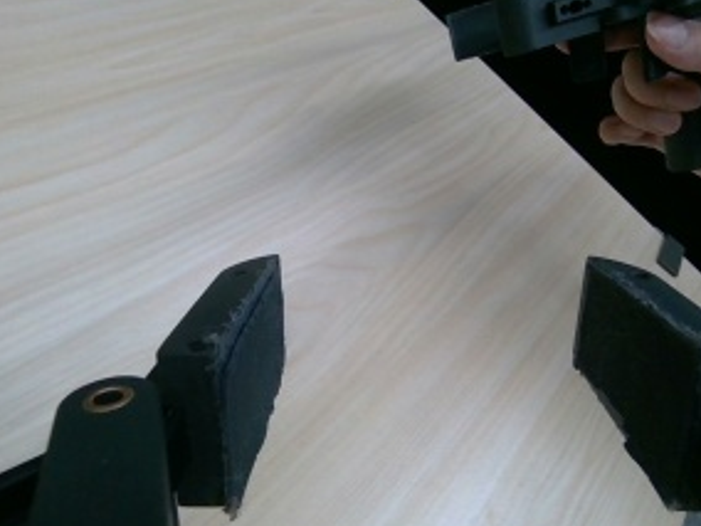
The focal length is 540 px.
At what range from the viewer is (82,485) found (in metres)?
0.05

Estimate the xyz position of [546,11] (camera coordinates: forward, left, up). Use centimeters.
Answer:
(20.8, -7.8, 10.1)

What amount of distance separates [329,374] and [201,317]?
0.20 metres

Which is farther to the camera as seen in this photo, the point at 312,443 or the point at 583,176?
the point at 583,176

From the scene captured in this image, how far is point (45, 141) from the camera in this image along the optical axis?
0.914ft

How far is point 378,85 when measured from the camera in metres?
0.41

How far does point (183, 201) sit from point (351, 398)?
0.445 ft

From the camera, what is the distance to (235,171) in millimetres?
314

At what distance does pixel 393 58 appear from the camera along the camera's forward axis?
1.430ft

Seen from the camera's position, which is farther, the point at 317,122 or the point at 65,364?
the point at 317,122

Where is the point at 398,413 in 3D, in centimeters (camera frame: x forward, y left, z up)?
(27.1, -2.5, -7.6)

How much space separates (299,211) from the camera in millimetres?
316

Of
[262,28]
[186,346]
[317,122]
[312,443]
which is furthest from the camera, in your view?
[262,28]

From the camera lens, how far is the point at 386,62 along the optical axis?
0.43 metres

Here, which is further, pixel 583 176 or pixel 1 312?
pixel 583 176

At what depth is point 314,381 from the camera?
0.26m

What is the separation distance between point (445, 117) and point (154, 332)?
11.01 inches

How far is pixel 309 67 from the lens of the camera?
15.31 inches

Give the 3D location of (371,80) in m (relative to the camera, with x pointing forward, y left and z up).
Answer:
(0.409, -0.016, 0.140)

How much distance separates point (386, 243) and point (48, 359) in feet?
0.61

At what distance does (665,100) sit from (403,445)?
0.21m

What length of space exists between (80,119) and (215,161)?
72mm

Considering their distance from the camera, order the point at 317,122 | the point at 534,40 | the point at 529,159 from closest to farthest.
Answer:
the point at 534,40
the point at 317,122
the point at 529,159
